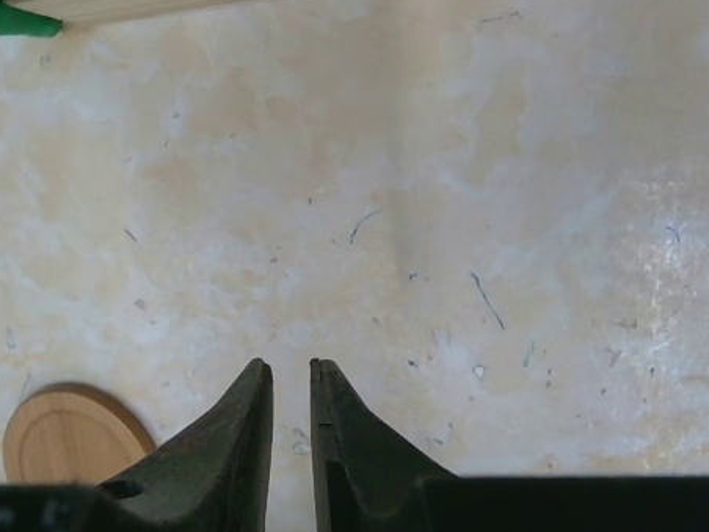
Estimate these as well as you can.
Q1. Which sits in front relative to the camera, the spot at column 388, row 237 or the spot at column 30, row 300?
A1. Looks like the spot at column 388, row 237.

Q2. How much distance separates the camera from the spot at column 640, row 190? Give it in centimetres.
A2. Its depth is about 21.7 cm.

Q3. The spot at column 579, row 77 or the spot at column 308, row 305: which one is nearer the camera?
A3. The nearer one is the spot at column 579, row 77.

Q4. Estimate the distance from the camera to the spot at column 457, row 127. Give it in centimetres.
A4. That's 22.5 cm.

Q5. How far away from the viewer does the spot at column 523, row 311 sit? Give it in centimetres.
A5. The depth is 23.3 cm.

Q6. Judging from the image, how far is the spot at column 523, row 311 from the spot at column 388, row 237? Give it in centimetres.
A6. I'd say 5.7 cm.

